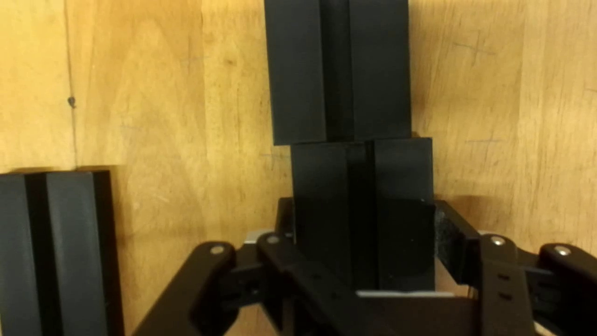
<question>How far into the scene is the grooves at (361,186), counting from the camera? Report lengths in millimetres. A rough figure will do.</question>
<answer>159 mm</answer>
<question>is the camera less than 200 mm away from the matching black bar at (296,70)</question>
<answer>Yep</answer>
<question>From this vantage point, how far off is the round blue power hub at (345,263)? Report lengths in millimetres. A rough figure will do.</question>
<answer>I can't see the round blue power hub here.</answer>
